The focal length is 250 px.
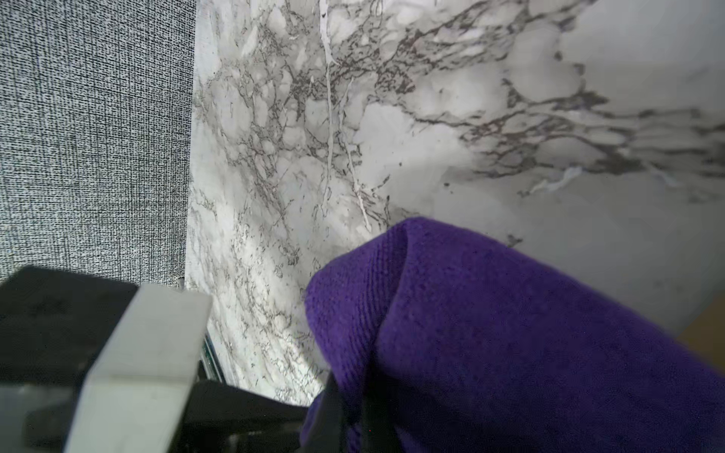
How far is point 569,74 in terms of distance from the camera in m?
0.07

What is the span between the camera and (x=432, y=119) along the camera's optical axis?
0.336 ft

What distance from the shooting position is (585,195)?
70 mm

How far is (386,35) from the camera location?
118 mm

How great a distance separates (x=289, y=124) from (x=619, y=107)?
0.17 meters

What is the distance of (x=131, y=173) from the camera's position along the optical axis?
43.1 centimetres

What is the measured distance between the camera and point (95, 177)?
1.340 feet

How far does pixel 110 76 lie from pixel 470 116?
0.52m

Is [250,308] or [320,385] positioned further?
[250,308]

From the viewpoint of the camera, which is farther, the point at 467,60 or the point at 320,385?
the point at 320,385

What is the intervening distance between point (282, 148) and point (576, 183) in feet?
0.58

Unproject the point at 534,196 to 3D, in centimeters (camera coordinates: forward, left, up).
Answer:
(7.9, -5.6, 0.7)

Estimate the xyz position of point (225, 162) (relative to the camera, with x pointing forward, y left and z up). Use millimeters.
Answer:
(298, 151, 64)

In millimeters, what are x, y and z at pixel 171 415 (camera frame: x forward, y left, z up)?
(60, 43, -43)

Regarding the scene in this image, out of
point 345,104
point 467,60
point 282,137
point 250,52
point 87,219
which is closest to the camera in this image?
point 467,60

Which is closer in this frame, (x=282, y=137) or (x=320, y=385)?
(x=320, y=385)

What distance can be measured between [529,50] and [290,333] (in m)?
0.20

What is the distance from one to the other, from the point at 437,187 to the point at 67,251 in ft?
2.03

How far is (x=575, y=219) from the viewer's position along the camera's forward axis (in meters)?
0.07

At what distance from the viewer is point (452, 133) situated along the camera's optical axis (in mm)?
97

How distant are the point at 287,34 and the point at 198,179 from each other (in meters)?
0.30

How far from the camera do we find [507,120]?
0.275 ft

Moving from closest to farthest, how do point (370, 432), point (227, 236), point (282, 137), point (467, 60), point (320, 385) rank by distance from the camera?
1. point (370, 432)
2. point (467, 60)
3. point (320, 385)
4. point (282, 137)
5. point (227, 236)
